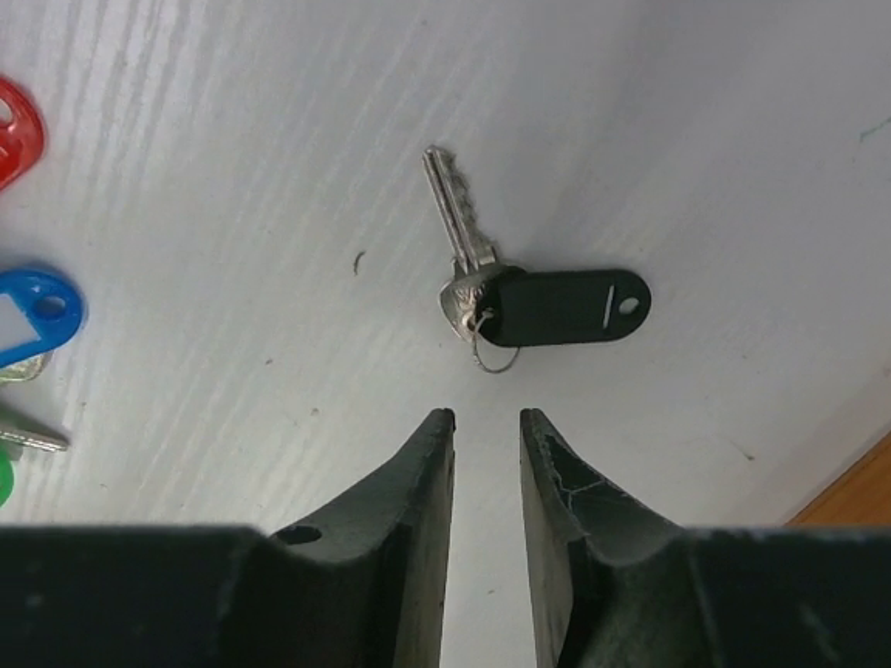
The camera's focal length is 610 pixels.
Input: Robot self-check: advance 30 mm in gripper direction; still short of the blue tag at (42, 310)? Return a boolean.
Output: false
Input: What lateral offset do the fingertips have to make up to be aligned with the blue tag at (42, 310)? Roughly is fine.
Output: left by 109 mm
Input: Tell me how far into the scene the dark key sits, measured from the camera. Roughly is fine.
Output: 161 mm
Input: How far should the end effector advance along its axis to be level with the red tag at (22, 155)? Roughly is fine.
Output: 33 mm
Input: am I lined up on the dark key to within 10 mm
Return a boolean.
Output: false
